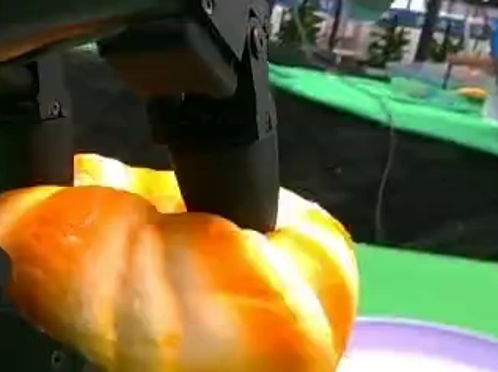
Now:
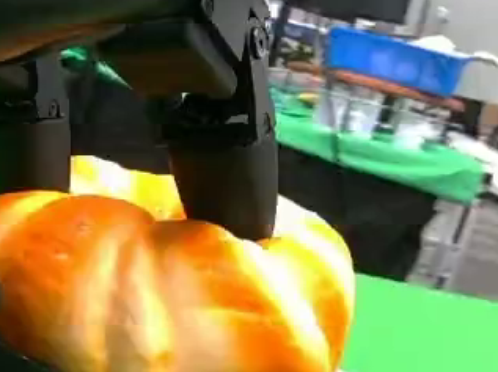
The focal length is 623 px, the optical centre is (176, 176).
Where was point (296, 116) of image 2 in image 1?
[461, 112]
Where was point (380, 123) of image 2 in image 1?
out of view
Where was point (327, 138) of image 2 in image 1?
out of view
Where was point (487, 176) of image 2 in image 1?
out of view
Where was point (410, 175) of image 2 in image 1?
out of view
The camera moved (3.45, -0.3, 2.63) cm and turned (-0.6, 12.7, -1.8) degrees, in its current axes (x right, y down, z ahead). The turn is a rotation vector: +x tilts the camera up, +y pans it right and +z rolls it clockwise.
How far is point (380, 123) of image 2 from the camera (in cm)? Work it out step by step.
Match in image 1: out of view, so can't triangulate
Depth by eye ≈ 104.0 cm
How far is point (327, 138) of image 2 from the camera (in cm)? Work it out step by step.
Match in image 1: out of view, so can't triangulate
Depth by eye ≈ 97.6 cm
